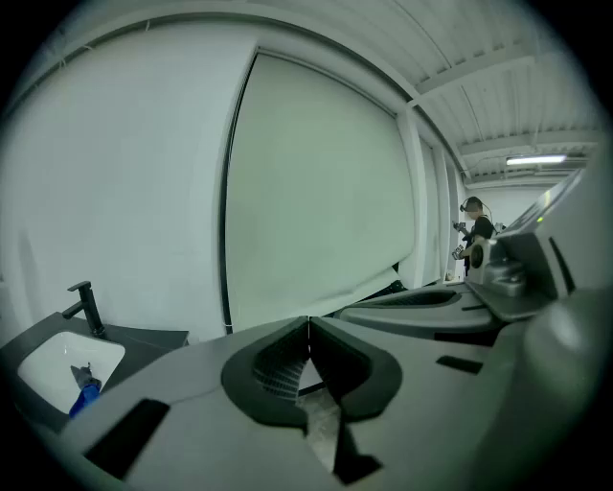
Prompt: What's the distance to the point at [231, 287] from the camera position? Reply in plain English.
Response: 0.62m, roughly.

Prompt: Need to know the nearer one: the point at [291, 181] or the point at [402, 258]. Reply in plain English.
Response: The point at [291, 181] is in front.

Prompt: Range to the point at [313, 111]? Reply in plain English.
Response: The camera is 0.70m from the point at [313, 111].

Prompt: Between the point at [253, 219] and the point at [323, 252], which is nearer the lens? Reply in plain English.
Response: That's the point at [253, 219].

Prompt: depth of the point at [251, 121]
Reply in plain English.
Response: Estimated at 0.57m.

